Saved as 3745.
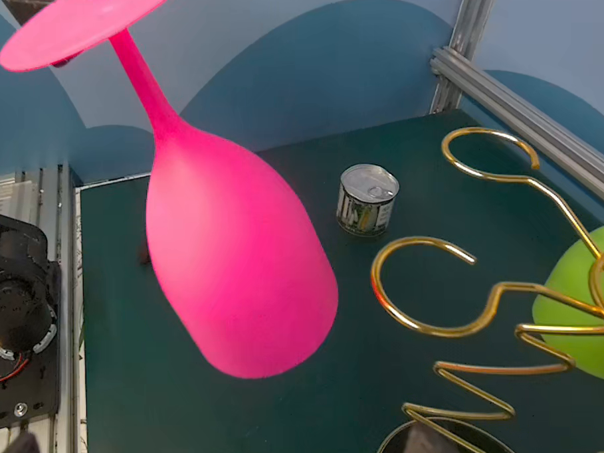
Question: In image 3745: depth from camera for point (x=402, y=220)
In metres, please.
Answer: 0.681m

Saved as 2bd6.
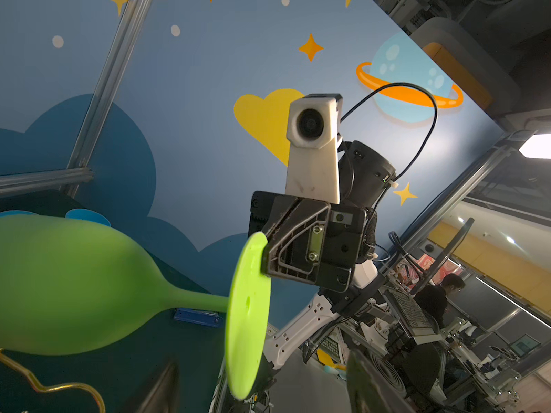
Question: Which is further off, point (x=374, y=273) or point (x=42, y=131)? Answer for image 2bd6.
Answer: point (x=42, y=131)

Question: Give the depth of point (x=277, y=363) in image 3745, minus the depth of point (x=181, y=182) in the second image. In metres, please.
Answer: -0.555m

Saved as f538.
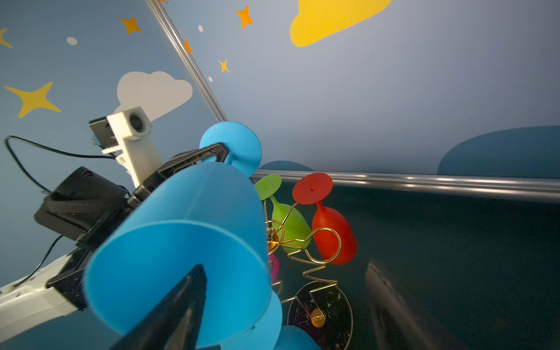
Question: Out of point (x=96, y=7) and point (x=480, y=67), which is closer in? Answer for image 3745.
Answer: point (x=96, y=7)

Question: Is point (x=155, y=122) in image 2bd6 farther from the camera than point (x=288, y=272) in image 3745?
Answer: yes

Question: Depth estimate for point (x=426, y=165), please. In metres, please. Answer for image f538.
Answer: 0.555m

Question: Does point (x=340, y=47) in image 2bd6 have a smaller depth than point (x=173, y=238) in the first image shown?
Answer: no

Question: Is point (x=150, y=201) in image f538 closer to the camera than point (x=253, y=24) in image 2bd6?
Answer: yes

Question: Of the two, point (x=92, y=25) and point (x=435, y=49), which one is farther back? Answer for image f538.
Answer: point (x=92, y=25)

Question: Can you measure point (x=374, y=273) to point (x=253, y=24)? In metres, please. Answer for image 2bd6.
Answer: 0.668m

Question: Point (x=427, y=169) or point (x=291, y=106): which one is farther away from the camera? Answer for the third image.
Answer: point (x=291, y=106)

